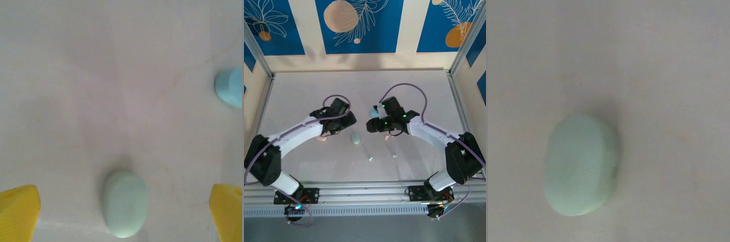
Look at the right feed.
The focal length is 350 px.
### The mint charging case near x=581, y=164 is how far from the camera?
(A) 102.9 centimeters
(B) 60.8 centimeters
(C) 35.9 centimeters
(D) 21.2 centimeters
D

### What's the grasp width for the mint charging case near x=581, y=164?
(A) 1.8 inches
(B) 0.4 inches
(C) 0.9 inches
A

